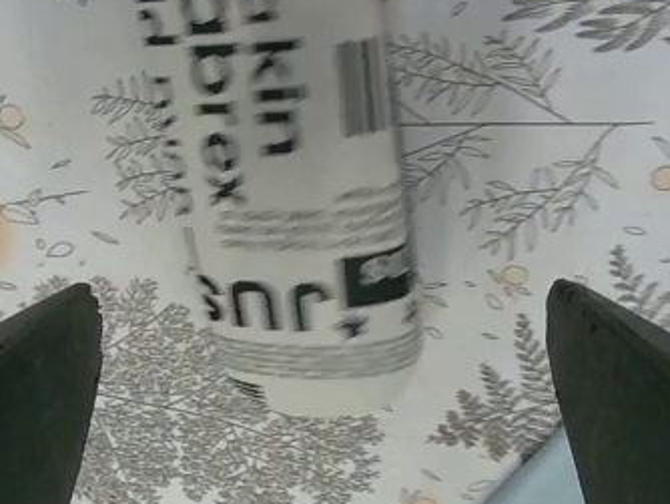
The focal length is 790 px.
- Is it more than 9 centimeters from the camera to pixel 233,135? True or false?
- true
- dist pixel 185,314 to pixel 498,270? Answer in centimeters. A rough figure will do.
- They're about 10 centimeters apart.
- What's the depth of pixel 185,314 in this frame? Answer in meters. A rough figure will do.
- Roughly 0.26 meters from the viewpoint.
